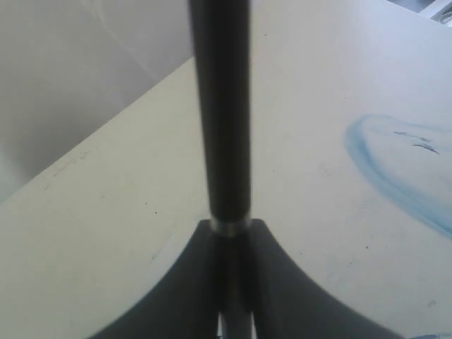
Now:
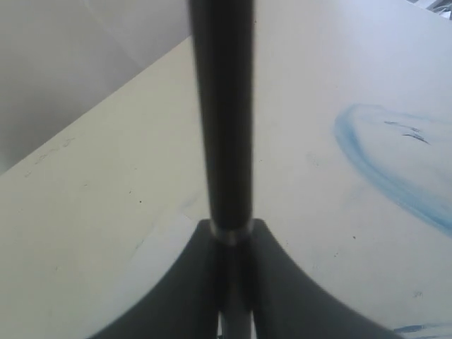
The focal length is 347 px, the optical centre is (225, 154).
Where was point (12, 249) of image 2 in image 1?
[31, 261]
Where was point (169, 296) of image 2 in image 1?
on the gripper
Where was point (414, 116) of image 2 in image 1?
[423, 126]
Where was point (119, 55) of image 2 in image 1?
[132, 70]
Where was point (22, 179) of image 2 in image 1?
[41, 192]
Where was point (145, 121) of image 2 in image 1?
[159, 134]
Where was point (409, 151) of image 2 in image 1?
[419, 161]
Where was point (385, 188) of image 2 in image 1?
[397, 198]
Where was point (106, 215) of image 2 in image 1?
[122, 227]
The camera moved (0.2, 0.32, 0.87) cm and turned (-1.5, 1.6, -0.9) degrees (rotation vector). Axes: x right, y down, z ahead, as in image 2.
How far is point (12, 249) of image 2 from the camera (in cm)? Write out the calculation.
Match in image 1: (31, 261)
Lens distortion: small
Without the rotation = (31, 261) rotated by (1.5, -1.6, 0.9) degrees = (18, 250)
Parallax in x = 18 - 12 = 6 px, too small to triangulate
Depth by eye: about 43.8 cm
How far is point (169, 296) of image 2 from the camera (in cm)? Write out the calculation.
Match in image 1: it moves with the camera, so can't triangulate
Depth by eye: about 7.6 cm
